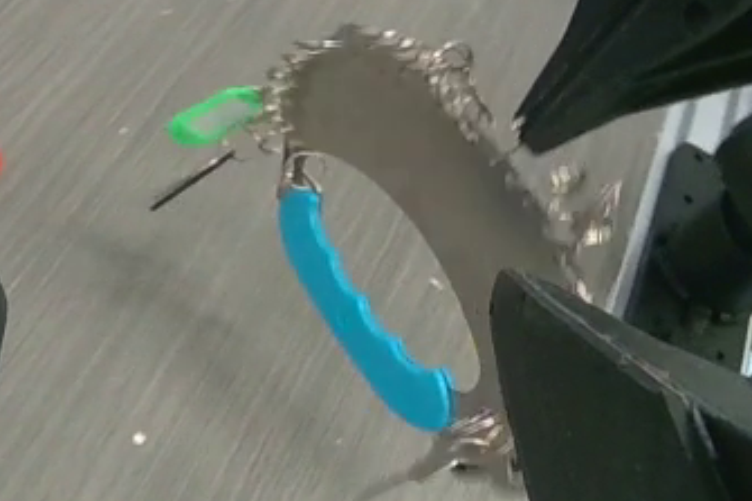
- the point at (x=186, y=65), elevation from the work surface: 0.0 cm.
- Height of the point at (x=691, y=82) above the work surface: 24.3 cm.
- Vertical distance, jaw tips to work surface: 27.1 cm.
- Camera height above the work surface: 40.3 cm.
